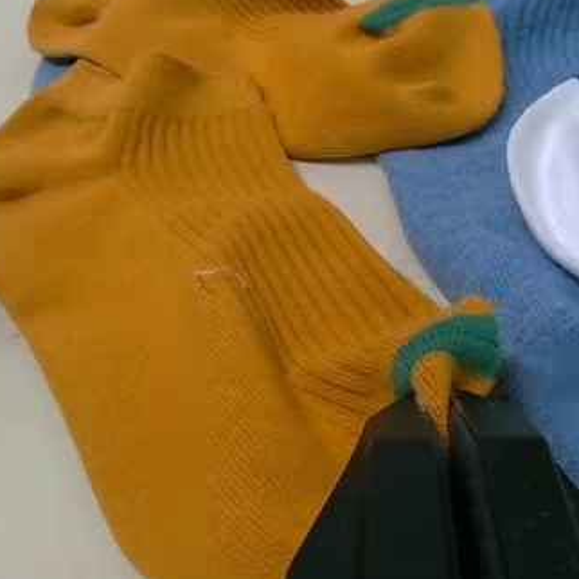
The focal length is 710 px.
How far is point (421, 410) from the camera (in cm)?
9.2
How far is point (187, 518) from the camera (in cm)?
11.5
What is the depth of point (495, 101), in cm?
19.0
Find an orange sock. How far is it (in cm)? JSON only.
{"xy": [218, 331], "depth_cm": 13.5}
